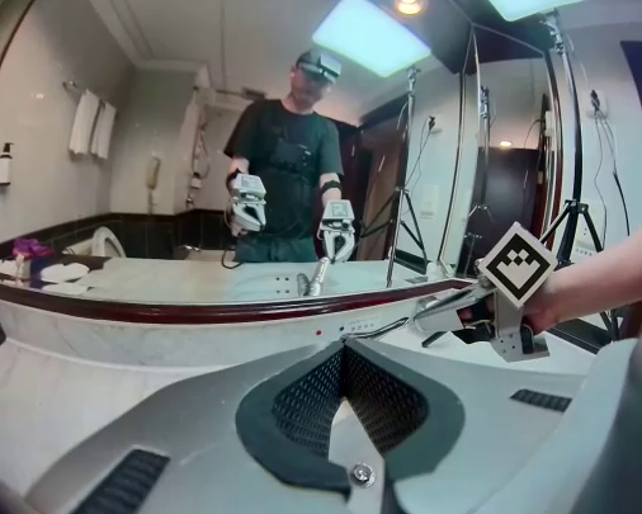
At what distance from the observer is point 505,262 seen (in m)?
0.147

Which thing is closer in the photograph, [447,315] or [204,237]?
[447,315]

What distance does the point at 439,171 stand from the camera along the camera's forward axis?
85.2cm

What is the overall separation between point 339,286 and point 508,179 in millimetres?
893

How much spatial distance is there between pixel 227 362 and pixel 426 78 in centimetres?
168.9

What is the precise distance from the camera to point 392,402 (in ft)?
0.227

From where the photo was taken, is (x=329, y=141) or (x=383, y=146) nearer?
(x=329, y=141)

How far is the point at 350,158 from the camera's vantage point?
1.712 m

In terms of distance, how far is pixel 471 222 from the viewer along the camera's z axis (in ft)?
2.365

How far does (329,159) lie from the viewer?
843 millimetres

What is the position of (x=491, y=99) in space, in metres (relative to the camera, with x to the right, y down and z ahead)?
(0.821, -0.769, 0.535)

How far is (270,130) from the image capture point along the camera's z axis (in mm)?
708

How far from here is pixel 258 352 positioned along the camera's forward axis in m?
0.337

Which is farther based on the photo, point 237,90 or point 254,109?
point 237,90

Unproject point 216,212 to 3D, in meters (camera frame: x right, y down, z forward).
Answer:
(-1.142, -0.465, 1.930)

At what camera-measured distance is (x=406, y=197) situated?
2.467 ft

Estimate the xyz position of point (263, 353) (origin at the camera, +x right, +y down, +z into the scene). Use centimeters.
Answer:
(-11.1, 18.3, 34.1)

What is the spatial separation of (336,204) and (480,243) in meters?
0.695

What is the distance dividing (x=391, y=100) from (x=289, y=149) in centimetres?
127.5

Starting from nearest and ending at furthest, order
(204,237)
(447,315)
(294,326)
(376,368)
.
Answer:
1. (376,368)
2. (447,315)
3. (294,326)
4. (204,237)

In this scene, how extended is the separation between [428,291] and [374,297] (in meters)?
0.205

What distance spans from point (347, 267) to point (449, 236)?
55.5 cm

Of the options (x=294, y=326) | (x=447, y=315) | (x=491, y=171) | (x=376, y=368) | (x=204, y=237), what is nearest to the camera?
(x=376, y=368)
